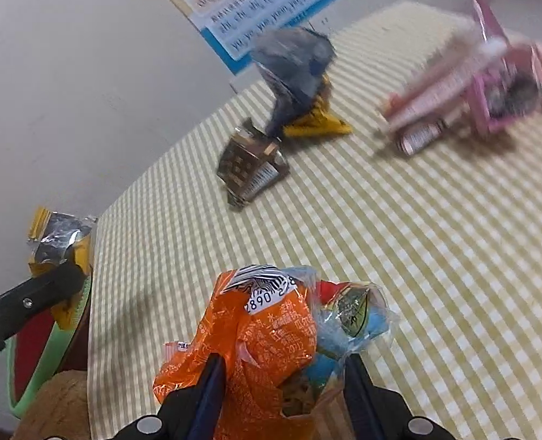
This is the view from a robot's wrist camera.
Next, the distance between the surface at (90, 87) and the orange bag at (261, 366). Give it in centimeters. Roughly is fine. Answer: The distance is about 59 centimeters.
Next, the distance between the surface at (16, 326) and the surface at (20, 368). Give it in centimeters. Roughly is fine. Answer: The distance is about 39 centimeters.
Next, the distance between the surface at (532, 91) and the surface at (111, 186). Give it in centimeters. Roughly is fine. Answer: The distance is about 64 centimeters.
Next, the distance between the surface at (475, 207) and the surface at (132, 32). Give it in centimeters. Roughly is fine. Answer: The distance is about 61 centimeters.
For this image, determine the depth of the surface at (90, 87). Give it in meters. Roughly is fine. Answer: Roughly 0.50 meters.
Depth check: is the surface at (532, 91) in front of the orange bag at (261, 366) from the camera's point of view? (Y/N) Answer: N
